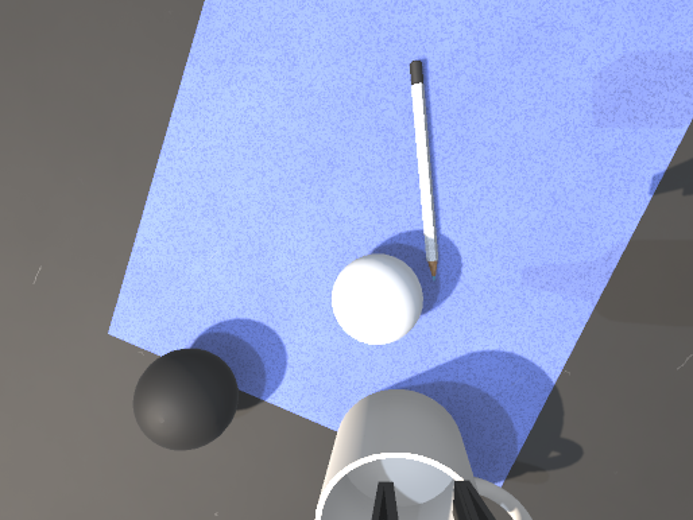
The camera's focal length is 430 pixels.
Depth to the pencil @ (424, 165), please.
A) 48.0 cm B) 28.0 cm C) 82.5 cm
B)
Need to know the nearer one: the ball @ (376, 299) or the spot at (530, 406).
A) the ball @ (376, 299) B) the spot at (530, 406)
A)
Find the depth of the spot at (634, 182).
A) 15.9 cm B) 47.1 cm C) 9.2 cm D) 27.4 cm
D)
